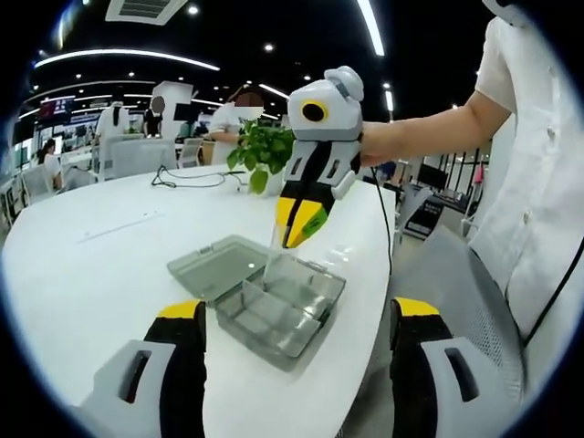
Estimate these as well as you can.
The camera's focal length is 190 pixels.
[INFO] camera depth of point (418,242): 8 ft
[INFO] point (216,198) z-depth: 2 ft
[INFO] lens-to-point (424,229) distance: 8 ft
[INFO] distance from camera to point (183,92): 12 ft
[INFO] point (232,158) z distance from camera: 2 ft
[INFO] estimated depth of point (397,93): 11 ft
